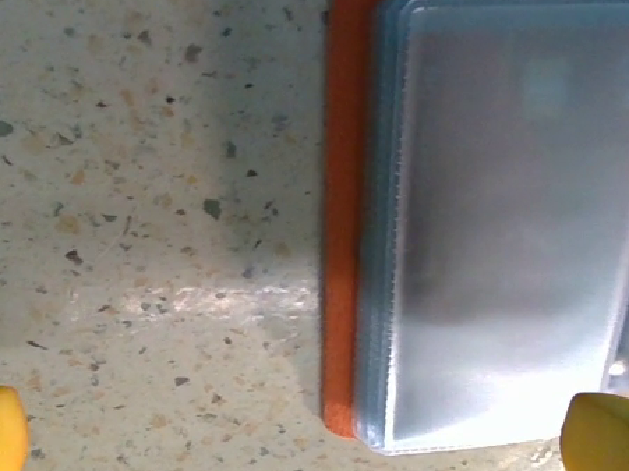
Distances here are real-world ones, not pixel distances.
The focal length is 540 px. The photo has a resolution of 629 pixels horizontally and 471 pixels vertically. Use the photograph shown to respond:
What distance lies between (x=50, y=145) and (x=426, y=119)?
0.218ft

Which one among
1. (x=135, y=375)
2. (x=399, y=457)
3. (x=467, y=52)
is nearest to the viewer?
(x=467, y=52)

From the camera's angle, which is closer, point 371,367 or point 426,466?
point 371,367

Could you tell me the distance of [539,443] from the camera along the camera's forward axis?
0.495ft

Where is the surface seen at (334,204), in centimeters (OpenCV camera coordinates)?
(0.4, -0.6, 10.8)

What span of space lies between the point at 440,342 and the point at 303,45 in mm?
65

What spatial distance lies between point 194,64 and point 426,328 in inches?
2.68

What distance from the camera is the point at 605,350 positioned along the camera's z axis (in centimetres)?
12.4

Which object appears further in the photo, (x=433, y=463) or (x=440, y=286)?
(x=433, y=463)

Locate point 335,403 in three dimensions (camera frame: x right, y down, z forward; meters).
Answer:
(0.005, 0.039, 0.127)

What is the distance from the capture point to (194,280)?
10.9 cm

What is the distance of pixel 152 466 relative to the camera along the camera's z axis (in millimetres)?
125

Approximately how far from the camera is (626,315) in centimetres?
13.1

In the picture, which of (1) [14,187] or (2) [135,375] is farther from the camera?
(2) [135,375]

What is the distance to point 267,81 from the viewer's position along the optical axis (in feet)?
0.32

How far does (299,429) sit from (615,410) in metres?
0.07

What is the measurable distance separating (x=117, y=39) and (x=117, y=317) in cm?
5.4

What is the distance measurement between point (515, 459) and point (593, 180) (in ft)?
0.28

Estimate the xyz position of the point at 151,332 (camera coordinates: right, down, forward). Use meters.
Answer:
(-0.034, 0.020, 0.111)

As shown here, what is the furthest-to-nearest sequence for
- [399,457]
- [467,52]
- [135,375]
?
[399,457] → [135,375] → [467,52]

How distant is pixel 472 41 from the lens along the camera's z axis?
93 mm

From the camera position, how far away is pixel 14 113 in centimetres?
8.9

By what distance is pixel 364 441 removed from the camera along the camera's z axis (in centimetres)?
12.4
